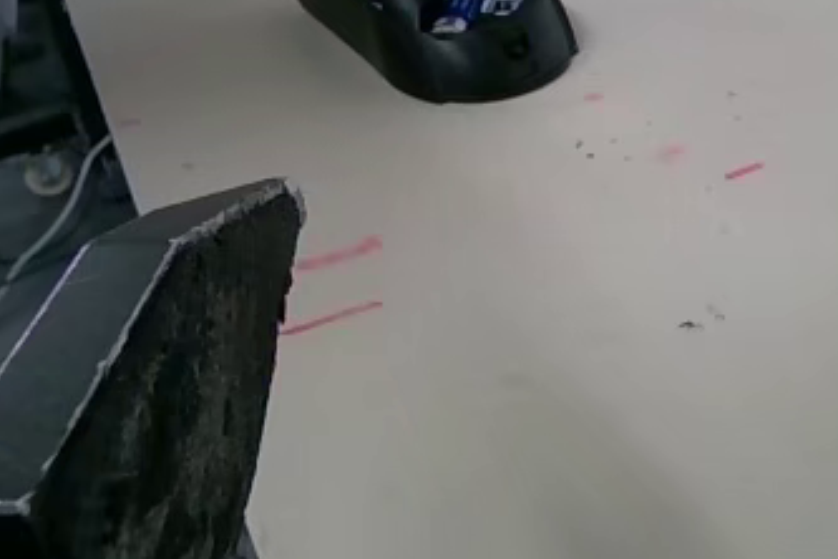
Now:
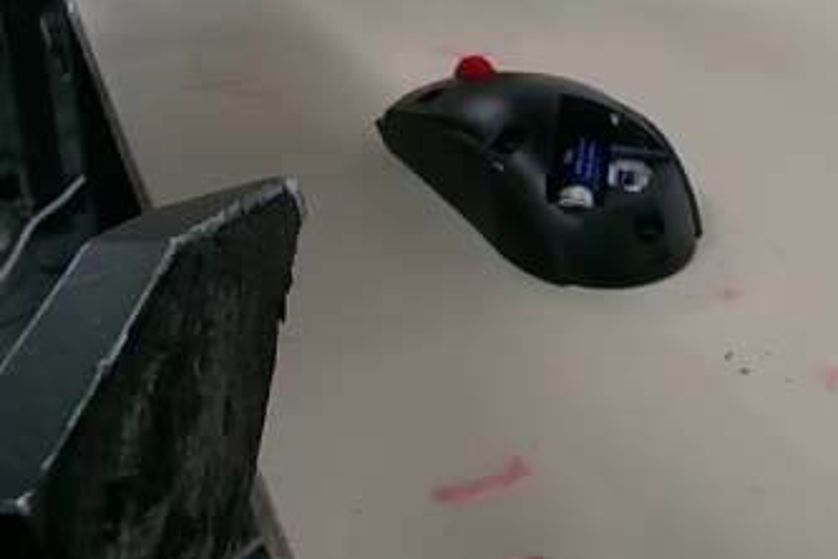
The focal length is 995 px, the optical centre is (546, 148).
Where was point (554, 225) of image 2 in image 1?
[429, 51]
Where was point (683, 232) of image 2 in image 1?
[553, 48]
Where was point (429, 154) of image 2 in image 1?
[330, 6]
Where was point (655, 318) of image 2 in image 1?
[520, 122]
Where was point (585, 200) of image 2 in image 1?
[457, 27]
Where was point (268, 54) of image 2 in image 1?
out of view
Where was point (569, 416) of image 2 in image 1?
[426, 200]
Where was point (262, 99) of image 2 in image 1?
out of view
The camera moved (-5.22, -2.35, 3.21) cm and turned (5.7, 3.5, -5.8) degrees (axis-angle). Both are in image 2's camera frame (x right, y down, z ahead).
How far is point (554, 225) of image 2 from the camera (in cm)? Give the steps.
Match in image 1: (429, 51)
Lens distortion: small
With the camera's turn undone = (429, 51) rotated by (-5.7, -3.5, 5.8) degrees = (373, 135)
Shift in x = 373 - 554 = -181 px
Pixels from centre = 373 - 546 = -173 px
Depth = (focal length · move right - pixels from centre · move ahead) / shift = (995 · (-5.22) - (-173) · 3.21) / (-181) = (-5193.9 - (-555.33)) / (-181) = -4638.57 / (-181) = 25.6 cm
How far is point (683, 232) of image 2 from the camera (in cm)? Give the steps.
Match in image 1: (553, 48)
Lens distortion: small
With the camera's turn undone = (553, 48) rotated by (-5.7, -3.5, 5.8) degrees = (497, 145)
Shift in x = 497 - 683 = -186 px
Pixels from centre = 497 - 546 = -49 px
Depth = (focal length · move right - pixels from centre · move ahead) / shift = (995 · (-5.22) - (-49) · 3.21) / (-186) = (-5193.9 - (-157.29)) / (-186) = -5036.61 / (-186) = 27.1 cm
